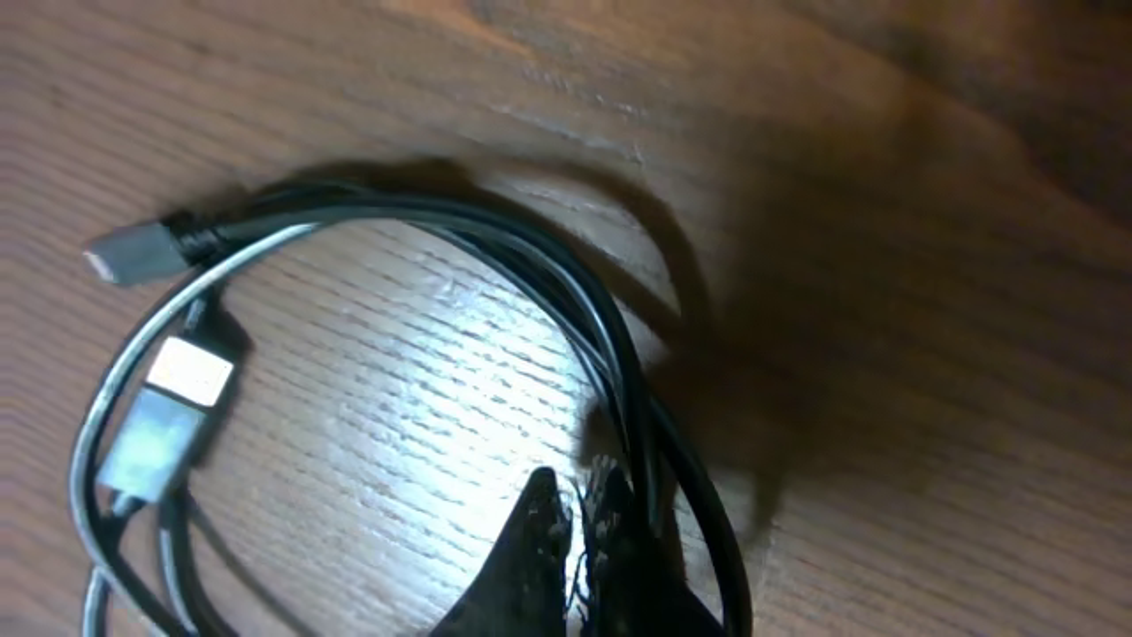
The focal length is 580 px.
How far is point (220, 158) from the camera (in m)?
0.11
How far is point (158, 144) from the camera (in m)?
0.11
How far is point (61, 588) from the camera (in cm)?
15.6
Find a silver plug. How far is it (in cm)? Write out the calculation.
Position in the image: (131, 257)
Edges: (128, 227), (142, 282)
Size in pixels = sqrt((142 - 128)**2 + (282 - 227)**2) = 57 px
Physical size ~ 1.1 cm
Distance from the camera = focal length * physical size / size in pixels = 580 * 1.1 / 57 = 11.2 cm
